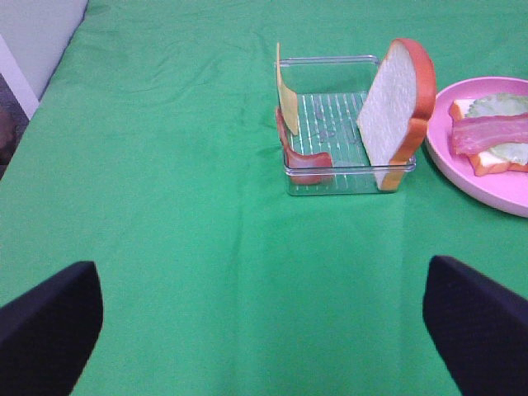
Which direction in the picture, right or left, would the bacon travel if it were pushed directly toward the gripper?
Left
Would a gripper nudging the bacon straight to the image's vertical midline push it right or left?
Left
